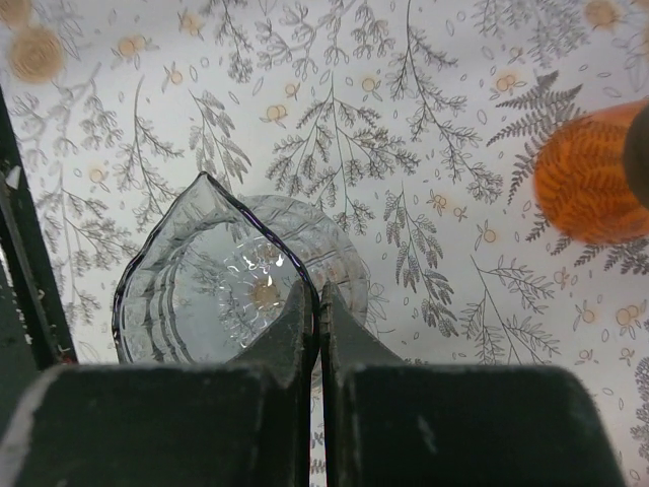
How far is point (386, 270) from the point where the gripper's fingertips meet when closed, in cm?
13.5

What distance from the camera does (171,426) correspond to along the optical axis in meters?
0.031

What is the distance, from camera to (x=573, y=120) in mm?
275

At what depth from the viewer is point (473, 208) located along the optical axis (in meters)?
0.276

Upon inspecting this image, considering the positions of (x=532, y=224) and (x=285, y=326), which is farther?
(x=532, y=224)

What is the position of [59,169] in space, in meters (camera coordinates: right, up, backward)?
(-0.187, 0.053, -0.280)

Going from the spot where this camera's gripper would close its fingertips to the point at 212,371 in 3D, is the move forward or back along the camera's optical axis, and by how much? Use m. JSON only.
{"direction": "back", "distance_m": 0.115}

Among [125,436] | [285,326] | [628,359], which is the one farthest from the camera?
[628,359]

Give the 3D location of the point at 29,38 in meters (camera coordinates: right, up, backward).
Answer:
(-0.209, 0.148, -0.281)

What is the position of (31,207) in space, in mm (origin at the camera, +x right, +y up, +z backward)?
(-208, 27, -281)

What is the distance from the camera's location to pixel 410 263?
0.276 metres

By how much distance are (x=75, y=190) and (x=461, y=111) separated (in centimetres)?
27.8

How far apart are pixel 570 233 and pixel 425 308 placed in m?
0.114

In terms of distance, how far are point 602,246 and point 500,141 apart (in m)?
0.102

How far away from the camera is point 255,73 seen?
27.9 centimetres

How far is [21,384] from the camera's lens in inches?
10.84

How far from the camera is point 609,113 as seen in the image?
0.269 metres

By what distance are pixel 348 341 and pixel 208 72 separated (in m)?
0.253

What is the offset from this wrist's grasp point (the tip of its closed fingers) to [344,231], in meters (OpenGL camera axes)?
(0.017, 0.027, -0.127)

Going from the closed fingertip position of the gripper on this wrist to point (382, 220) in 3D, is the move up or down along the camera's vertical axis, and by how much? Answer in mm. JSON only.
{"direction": "up", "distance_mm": 34}

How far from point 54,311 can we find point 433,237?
0.898ft

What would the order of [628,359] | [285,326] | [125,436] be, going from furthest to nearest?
[628,359]
[285,326]
[125,436]

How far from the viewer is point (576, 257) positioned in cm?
27.4

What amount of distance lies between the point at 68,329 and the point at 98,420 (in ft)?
0.990

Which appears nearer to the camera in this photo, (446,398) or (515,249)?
(446,398)

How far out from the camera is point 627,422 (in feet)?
0.894
